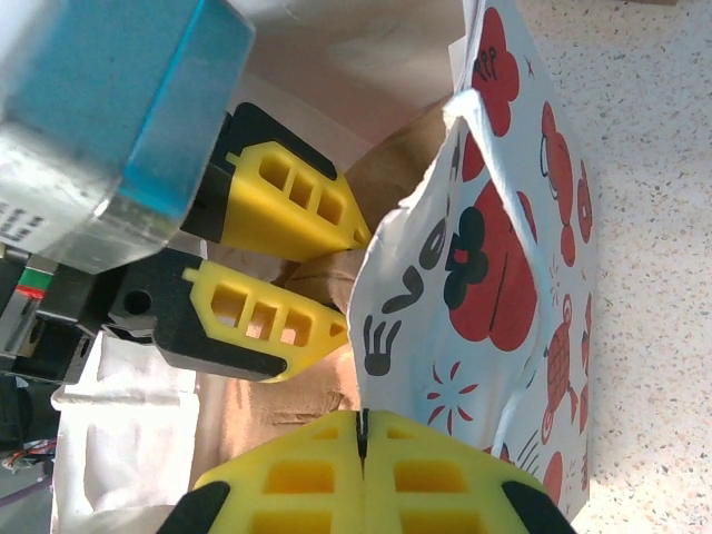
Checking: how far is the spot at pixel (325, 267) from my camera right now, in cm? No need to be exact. 15 centimeters.
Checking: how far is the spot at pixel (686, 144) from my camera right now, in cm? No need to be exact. 29 centimeters.
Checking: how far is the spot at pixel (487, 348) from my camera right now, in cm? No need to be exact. 13 centimeters.
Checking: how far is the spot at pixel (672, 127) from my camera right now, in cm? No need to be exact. 30 centimeters.
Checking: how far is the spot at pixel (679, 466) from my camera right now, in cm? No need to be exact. 27 centimeters.
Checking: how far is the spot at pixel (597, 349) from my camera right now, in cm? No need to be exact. 30 centimeters.
